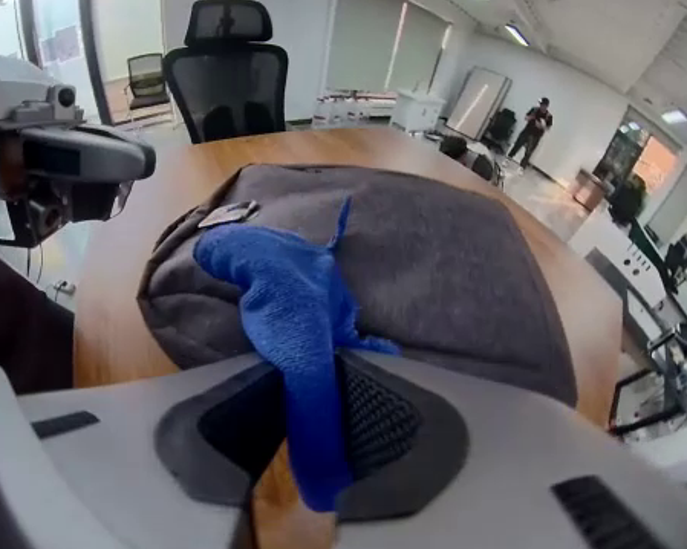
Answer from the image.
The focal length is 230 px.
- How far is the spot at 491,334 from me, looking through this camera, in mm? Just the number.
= 139
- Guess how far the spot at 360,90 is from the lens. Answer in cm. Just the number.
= 359.0
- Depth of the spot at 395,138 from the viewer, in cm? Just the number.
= 74.0
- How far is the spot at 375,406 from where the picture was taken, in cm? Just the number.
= 8.2
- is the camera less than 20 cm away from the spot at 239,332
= yes
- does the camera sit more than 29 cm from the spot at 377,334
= no
